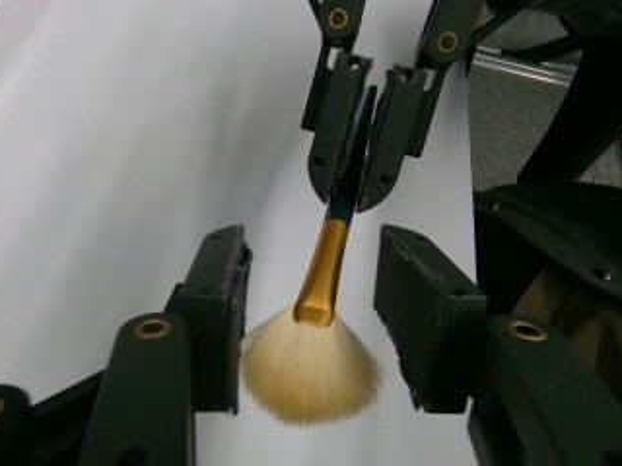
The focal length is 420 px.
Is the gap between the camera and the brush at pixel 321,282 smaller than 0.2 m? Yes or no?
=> yes
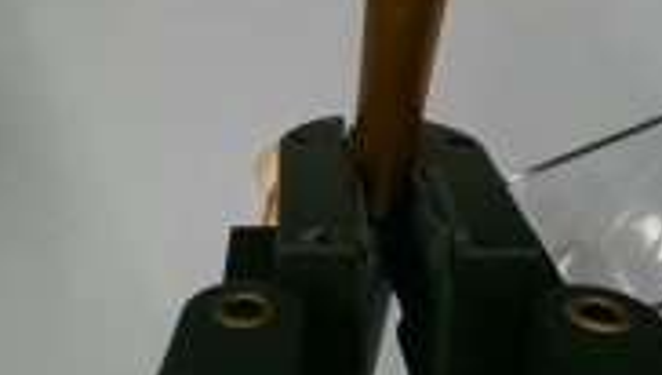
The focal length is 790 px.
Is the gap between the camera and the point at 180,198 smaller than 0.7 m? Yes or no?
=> yes
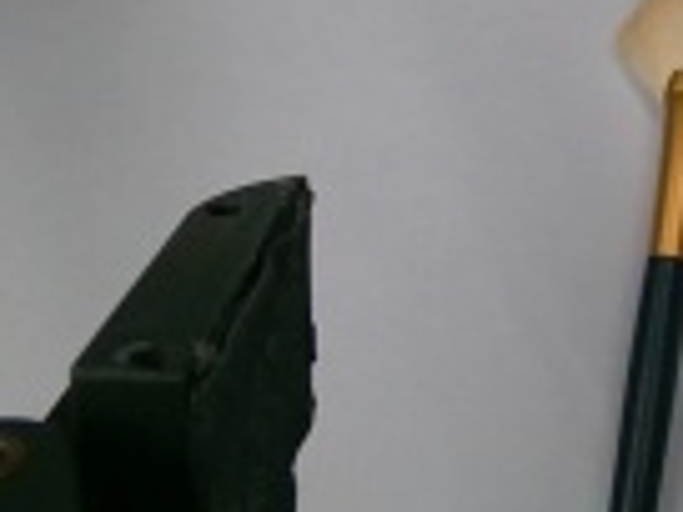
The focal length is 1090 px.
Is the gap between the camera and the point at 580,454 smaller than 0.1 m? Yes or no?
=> no
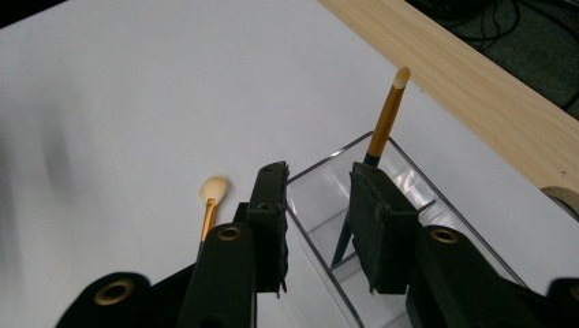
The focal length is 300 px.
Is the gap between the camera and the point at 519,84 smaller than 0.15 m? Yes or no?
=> no
